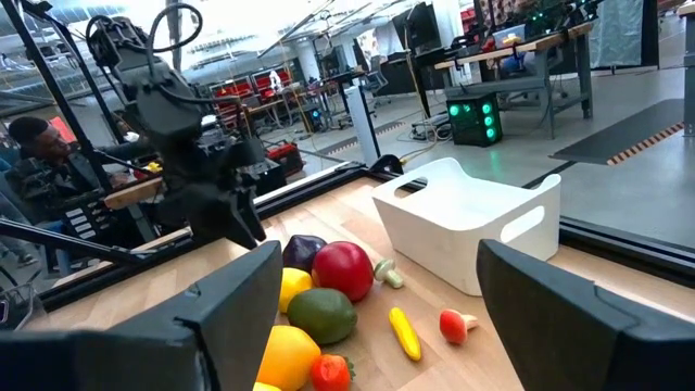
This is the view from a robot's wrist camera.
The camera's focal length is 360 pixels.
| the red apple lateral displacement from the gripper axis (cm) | left by 1 |
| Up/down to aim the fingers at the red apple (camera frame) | down |
